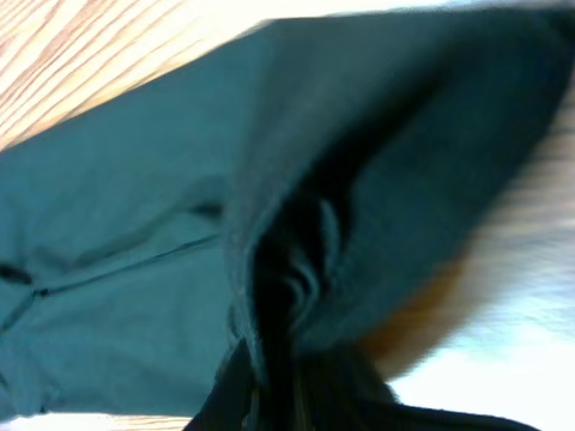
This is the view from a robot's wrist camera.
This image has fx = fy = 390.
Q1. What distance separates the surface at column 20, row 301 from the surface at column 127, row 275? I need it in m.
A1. 0.136

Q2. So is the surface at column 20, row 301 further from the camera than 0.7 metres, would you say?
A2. no

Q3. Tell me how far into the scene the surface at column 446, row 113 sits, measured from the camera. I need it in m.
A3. 0.165

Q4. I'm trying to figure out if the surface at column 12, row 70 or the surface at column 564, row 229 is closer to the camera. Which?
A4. surface at column 564, row 229

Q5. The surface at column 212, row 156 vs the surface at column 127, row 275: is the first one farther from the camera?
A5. no

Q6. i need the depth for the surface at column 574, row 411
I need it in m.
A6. 0.185

